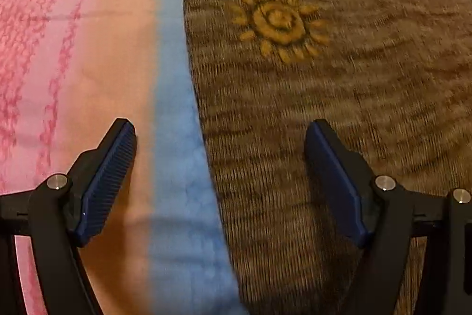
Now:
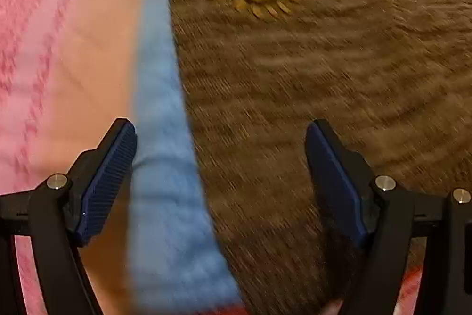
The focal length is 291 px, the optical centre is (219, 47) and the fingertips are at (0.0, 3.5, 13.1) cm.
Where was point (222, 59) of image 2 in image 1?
[248, 114]
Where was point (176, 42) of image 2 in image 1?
[197, 93]
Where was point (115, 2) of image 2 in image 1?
[127, 41]
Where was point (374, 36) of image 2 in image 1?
[402, 80]
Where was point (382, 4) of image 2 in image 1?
[410, 43]
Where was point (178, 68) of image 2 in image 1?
[200, 123]
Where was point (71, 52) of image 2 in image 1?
[80, 101]
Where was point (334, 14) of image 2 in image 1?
[362, 56]
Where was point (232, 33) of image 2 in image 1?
[258, 82]
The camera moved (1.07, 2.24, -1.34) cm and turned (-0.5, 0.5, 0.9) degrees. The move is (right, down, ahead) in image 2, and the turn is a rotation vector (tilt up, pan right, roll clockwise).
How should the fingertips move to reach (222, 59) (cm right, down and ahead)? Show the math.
Same point in image 1: (248, 114)
Lens distortion: small
Without the rotation = (248, 114) rotated by (0.5, -0.5, -0.9) degrees = (246, 111)
Parallax in y = 111 − 59 = 52 px
Pixels from centre = 111 − 47 = 64 px
Depth = (focal length × move down − pixels from centre × move ahead) / parallax = (291 × 2.24 − 64 × (-1.34)) / 52 = (651.84 − (-85.76)) / 52 = 737.6 / 52 = 14.2 cm
Right of the camera = (x − centre x) × depth / focal length = (222 − 219) × 14.2 / 291 = 0.1 cm
Down from the camera = (y − centre y) × depth / focal length = (59 − 47) × 14.2 / 291 = 0.6 cm
From the fingertips = (right, down, depth) − fingertips = (0.1, 0.6, 14.2) − (0.0, 3.5, 13.1) = (0.1, -2.9, 1.1) cm
Would the fingertips close on that exact spot? no
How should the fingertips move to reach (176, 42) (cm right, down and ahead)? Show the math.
Same point in image 1: (197, 93)
Lens distortion: small
Without the rotation = (197, 93) rotated by (0.5, -0.5, -0.9) degrees = (195, 91)
Parallax in y = 91 − 42 = 49 px
Pixels from centre = 91 − 47 = 44 px
Depth = (focal length × move down − pixels from centre × move ahead) / parallax = (291 × 2.24 − 44 × (-1.34)) / 49 = (651.84 − (-58.96)) / 49 = 710.8 / 49 = 14.5 cm
Right of the camera = (x − centre x) × depth / focal length = (176 − 219) × 14.5 / 291 = -2.1 cm
Down from the camera = (y − centre y) × depth / focal length = (42 − 47) × 14.5 / 291 = -0.2 cm
From the fingertips = (right, down, depth) − fingertips = (-2.1, -0.2, 14.5) − (0.0, 3.5, 13.1) = (-2.1, -3.7, 1.4) cm
Would the fingertips close on that exact spot? no
